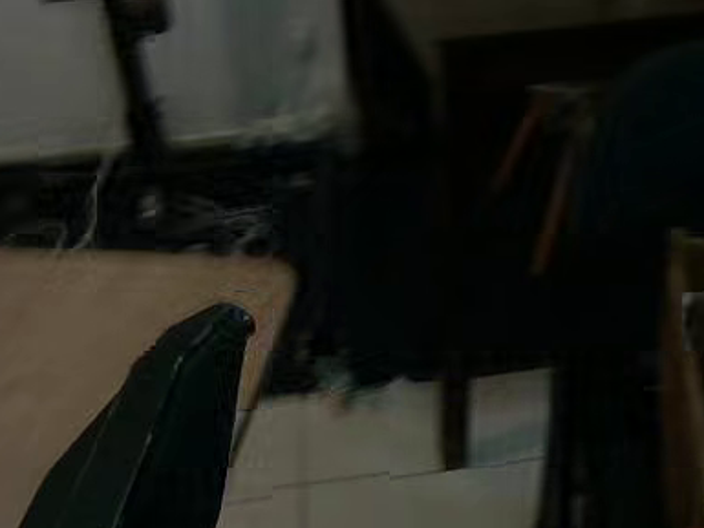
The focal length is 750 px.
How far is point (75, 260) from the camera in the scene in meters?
0.45

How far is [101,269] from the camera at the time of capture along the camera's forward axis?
43.7cm

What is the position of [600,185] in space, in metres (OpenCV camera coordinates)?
(0.220, -0.069, 0.646)

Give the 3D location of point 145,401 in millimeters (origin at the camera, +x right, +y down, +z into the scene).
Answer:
(-22, 15, 82)

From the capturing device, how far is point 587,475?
680mm

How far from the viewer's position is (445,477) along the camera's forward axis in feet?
3.79

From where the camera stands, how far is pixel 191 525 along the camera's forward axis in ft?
0.28

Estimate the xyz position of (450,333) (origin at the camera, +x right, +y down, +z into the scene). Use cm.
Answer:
(13.3, 9.3, 100.7)

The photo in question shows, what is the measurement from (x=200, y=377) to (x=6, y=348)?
343mm

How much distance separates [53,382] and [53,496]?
320 millimetres

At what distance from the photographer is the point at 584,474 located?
684mm

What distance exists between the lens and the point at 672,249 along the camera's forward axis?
2.097 ft

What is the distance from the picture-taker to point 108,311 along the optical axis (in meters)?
0.41

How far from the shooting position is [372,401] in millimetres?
1298

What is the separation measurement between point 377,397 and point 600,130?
0.77 metres
